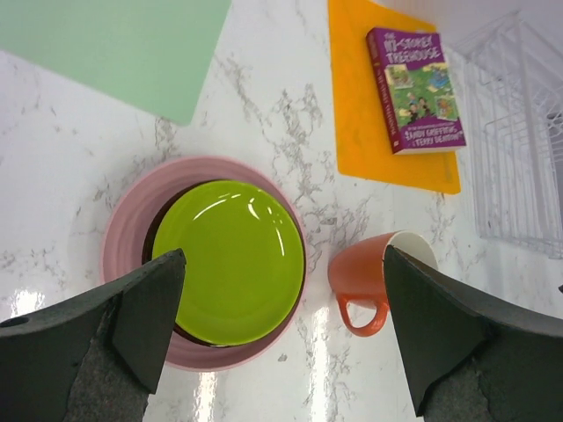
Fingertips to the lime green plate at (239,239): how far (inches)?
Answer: 7.8 inches
